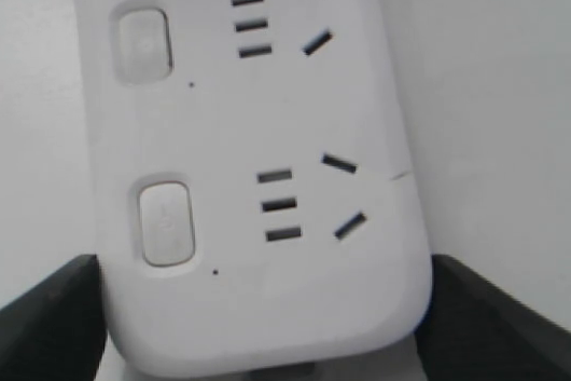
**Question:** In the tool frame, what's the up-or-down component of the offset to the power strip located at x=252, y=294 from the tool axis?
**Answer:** Nudge it 12 mm up.

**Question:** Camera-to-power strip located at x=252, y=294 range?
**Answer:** The camera is 107 mm from the power strip located at x=252, y=294.

